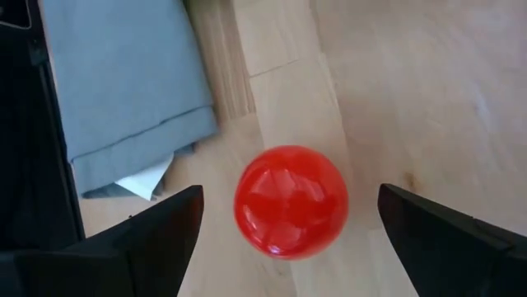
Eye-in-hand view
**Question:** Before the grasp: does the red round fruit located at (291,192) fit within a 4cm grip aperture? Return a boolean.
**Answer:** False

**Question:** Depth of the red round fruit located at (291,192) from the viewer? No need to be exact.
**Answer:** 12cm.

